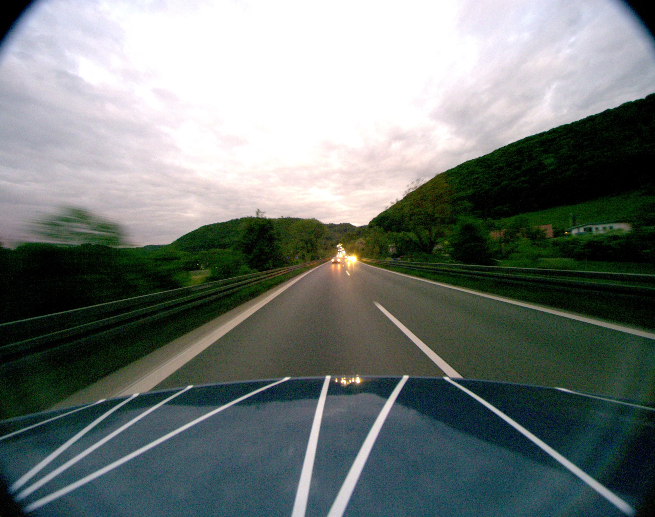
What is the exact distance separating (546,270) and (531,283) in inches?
261

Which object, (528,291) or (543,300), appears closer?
(543,300)

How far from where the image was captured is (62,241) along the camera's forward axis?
9415 mm

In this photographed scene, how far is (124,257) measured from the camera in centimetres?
1085

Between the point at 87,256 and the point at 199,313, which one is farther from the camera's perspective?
the point at 87,256

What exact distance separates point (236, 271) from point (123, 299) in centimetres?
1319

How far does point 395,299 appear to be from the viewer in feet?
29.0

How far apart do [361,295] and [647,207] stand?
230ft

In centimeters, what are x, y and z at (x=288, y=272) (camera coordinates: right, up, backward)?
(-361, -101, -2061)

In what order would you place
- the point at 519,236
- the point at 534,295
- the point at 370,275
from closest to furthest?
the point at 534,295
the point at 370,275
the point at 519,236

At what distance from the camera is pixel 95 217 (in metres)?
10.3

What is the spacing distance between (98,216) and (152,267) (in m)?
3.34

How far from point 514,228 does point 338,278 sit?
8071cm

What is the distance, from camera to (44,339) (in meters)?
3.06

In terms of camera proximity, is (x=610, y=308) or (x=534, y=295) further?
(x=534, y=295)

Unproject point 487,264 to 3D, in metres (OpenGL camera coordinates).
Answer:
(14.12, -0.35, -20.47)

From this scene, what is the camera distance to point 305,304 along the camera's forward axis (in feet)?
27.8

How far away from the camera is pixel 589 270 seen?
4099 centimetres

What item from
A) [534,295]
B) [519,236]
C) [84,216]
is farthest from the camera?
[519,236]

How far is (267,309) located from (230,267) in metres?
19.3

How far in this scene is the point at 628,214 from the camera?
45.7m

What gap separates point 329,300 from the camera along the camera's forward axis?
896 centimetres

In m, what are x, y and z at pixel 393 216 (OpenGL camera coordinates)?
(9.86, 6.67, -34.91)
